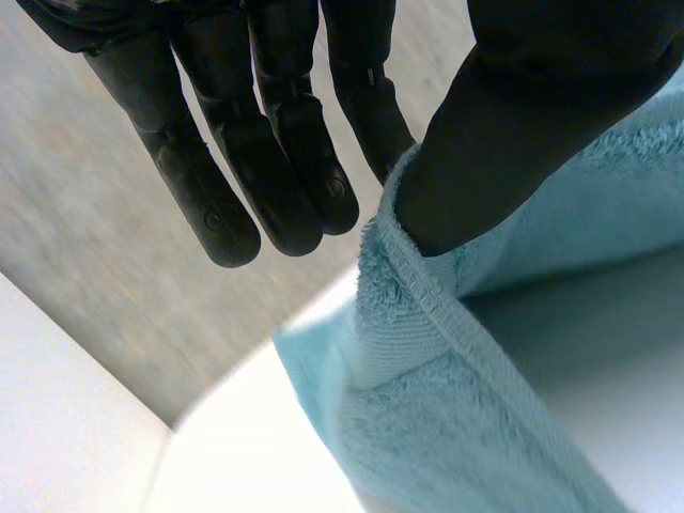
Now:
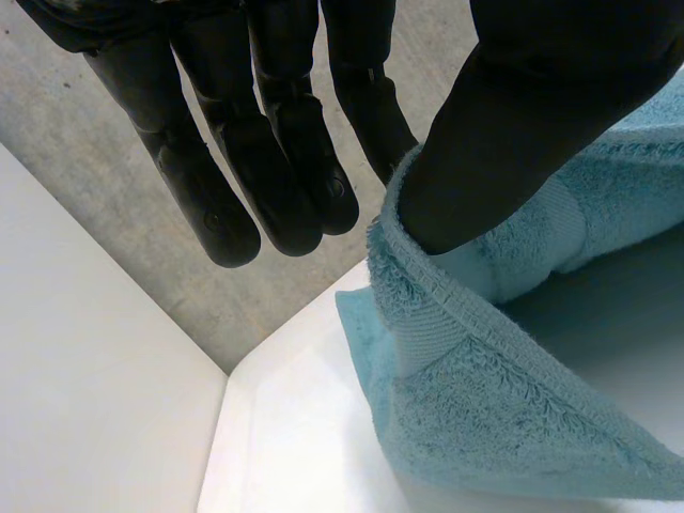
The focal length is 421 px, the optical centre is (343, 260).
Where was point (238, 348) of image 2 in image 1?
[181, 397]
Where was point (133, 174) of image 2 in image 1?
[65, 221]
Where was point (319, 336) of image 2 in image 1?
[263, 385]
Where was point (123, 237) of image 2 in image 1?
[55, 287]
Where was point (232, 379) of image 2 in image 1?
[172, 433]
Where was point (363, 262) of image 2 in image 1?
[312, 303]
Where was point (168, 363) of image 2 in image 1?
[100, 424]
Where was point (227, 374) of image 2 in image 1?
[167, 426]
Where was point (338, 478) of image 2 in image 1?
out of view
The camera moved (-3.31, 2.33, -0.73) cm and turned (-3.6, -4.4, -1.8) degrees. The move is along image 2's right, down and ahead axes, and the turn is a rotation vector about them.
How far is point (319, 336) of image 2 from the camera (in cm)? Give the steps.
Same point in image 1: (263, 385)
Lens distortion: small
With the camera's turn undone = (263, 385) rotated by (3.6, 4.4, 1.8) degrees = (294, 353)
Disparity in x = 294 - 319 = -25 px
Pixels from centre = 294 - 343 = -49 px
Depth = (focal length · move right - pixels from centre · move ahead) / disparity = (421 · (-3.31) - (-49) · (-0.73)) / (-25) = (-1393.51 - 35.77) / (-25) = -1429.28 / (-25) = 57.2 cm
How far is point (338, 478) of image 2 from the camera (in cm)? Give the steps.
Same point in image 1: out of view, so can't triangulate
Estimated depth ≈ 31.0 cm
